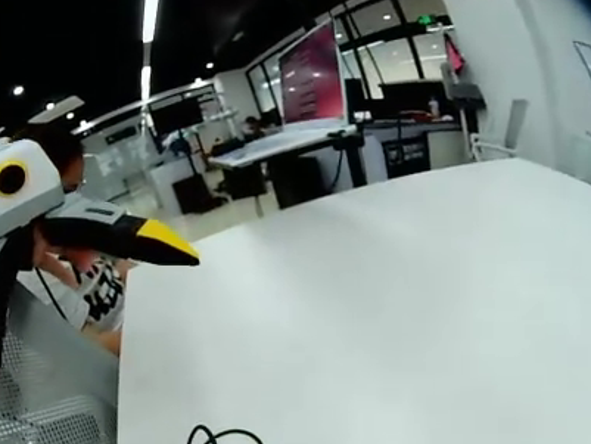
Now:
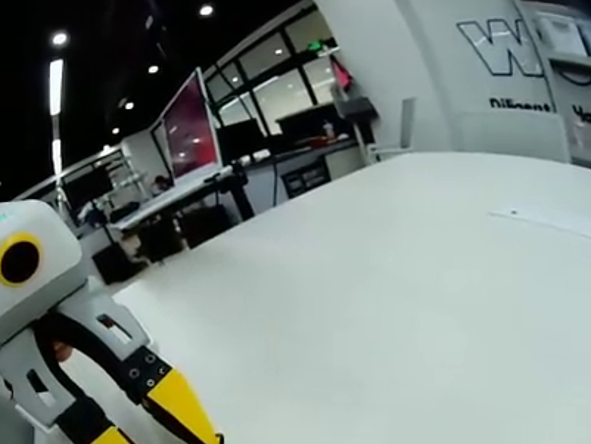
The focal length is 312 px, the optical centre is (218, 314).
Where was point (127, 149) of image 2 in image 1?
[220, 85]
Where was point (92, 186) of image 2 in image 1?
[181, 116]
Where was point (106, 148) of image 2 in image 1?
[198, 81]
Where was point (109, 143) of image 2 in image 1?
[202, 77]
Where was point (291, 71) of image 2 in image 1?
[399, 39]
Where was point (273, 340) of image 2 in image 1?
[413, 343]
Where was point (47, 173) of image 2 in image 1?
[134, 98]
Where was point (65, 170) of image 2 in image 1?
[153, 97]
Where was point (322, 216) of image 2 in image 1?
[446, 206]
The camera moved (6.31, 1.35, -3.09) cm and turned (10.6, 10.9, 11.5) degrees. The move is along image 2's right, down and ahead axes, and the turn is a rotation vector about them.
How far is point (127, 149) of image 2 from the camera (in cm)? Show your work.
In image 1: (220, 85)
Lens distortion: too large to triangulate
Depth by eye ~ 405.0 cm
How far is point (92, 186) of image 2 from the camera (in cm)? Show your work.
In image 1: (181, 116)
Lens distortion: too large to triangulate
Depth by eye ~ 269.3 cm
